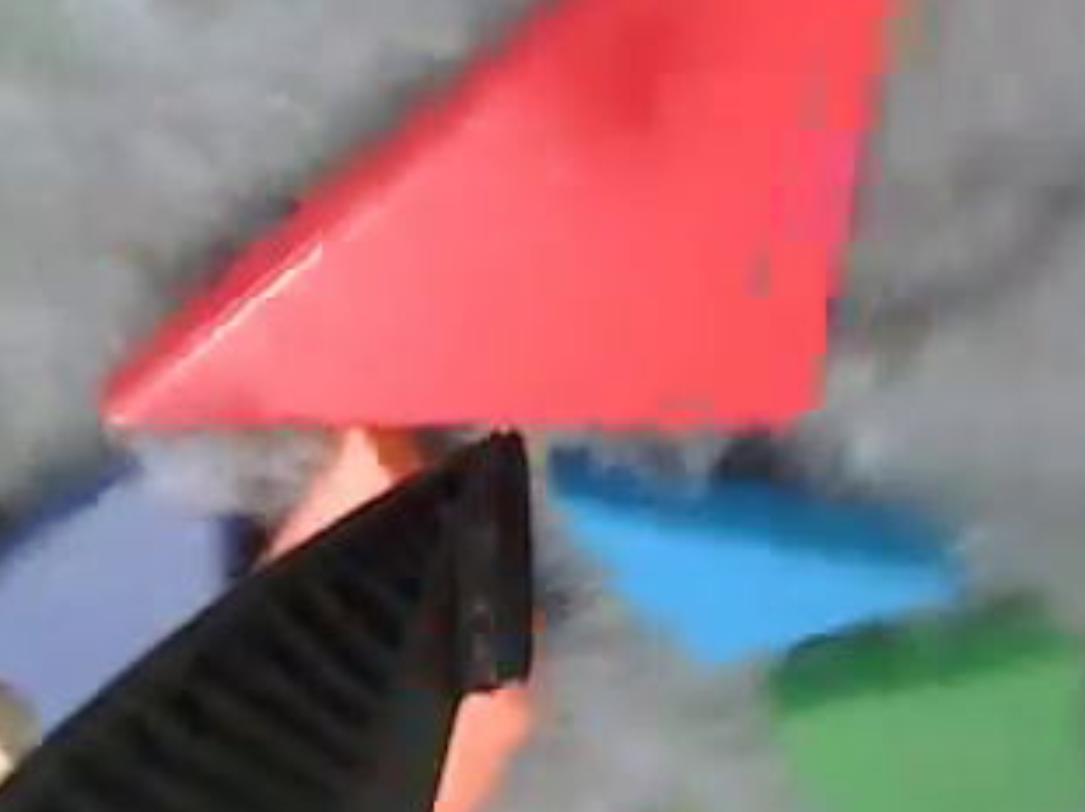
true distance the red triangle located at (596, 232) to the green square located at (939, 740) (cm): 8.4
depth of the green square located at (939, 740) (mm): 189
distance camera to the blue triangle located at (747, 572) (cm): 17.0
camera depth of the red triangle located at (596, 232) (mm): 147
